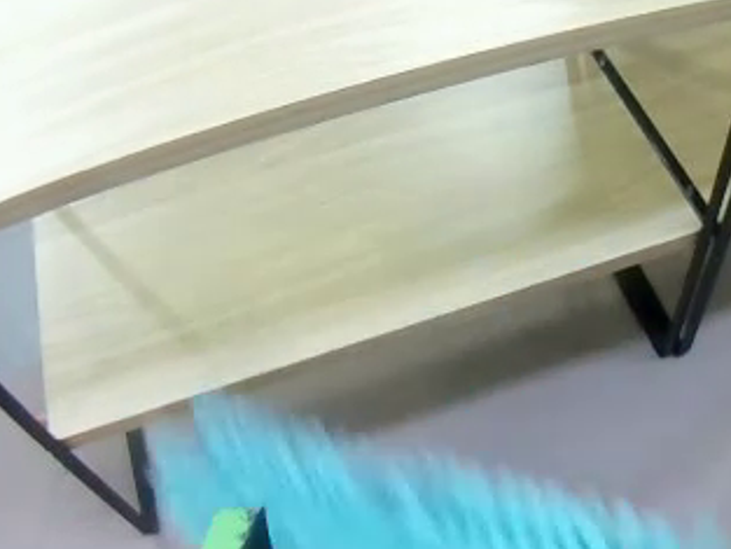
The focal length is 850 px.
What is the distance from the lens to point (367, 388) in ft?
2.05

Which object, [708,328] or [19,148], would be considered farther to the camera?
[708,328]

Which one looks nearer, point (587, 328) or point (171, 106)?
point (171, 106)

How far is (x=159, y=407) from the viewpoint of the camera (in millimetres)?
461

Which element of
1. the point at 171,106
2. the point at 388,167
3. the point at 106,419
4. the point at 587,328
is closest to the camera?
the point at 171,106

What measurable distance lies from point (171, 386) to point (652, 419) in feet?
1.10

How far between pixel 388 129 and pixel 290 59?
22.0cm

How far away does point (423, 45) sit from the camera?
328mm

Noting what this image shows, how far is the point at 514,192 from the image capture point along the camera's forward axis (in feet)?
1.67

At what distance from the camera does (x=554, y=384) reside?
605 mm

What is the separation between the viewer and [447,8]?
13.31 inches

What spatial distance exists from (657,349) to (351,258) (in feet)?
0.85

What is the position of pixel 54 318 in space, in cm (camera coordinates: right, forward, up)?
(-19.3, 50.4, -2.6)

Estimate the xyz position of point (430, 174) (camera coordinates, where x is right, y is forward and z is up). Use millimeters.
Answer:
(40, 523, 62)

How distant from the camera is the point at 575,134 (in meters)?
0.53

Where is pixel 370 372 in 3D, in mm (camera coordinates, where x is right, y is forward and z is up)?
(3, 632, -73)

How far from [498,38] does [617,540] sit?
203mm

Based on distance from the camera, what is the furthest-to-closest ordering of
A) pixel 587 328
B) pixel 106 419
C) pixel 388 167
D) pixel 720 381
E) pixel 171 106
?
1. pixel 587 328
2. pixel 720 381
3. pixel 388 167
4. pixel 106 419
5. pixel 171 106

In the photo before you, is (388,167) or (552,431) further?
(552,431)

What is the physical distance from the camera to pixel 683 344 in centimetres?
58.2

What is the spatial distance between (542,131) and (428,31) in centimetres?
22.0

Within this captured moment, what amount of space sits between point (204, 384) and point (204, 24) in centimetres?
20.2

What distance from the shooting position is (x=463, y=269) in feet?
1.58
